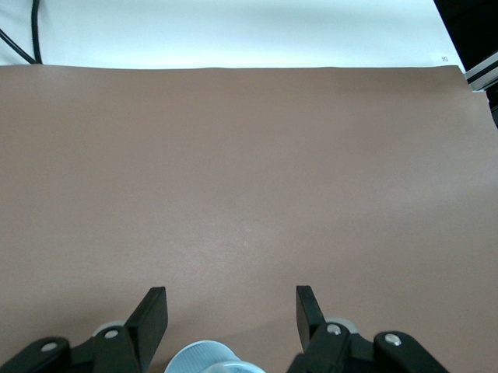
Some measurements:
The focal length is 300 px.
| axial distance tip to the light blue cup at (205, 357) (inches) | 3.5 |
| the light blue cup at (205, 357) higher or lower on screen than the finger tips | lower |
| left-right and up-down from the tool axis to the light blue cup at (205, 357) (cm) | 2.8 left, then 10.0 down |
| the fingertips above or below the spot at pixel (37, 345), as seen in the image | above |
